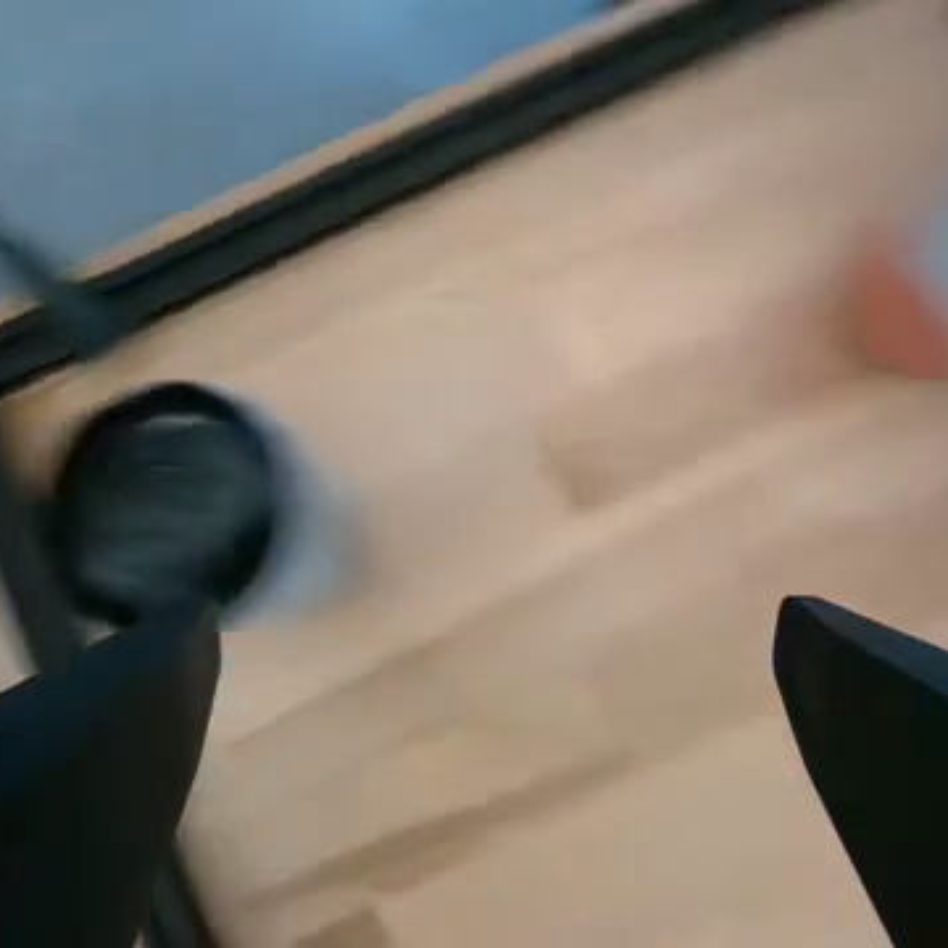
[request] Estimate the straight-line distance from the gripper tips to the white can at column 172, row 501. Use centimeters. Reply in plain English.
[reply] Measured at the fingertips, my distance to the white can at column 172, row 501 is 9.2 centimeters.
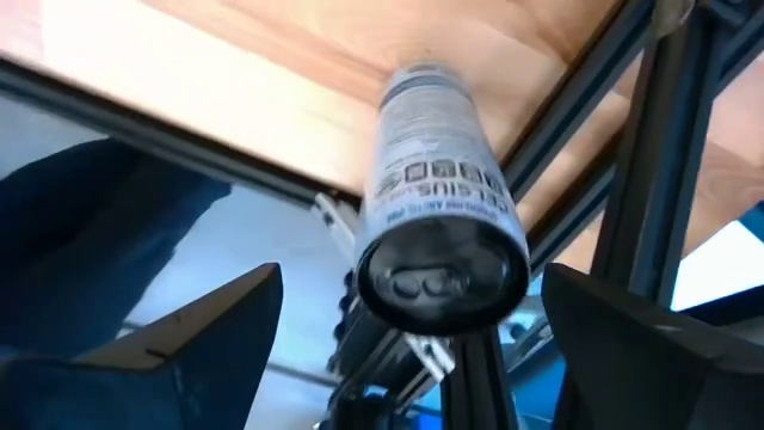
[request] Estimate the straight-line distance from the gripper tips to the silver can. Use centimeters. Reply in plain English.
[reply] Measured at the fingertips, my distance to the silver can is 3.2 centimeters.
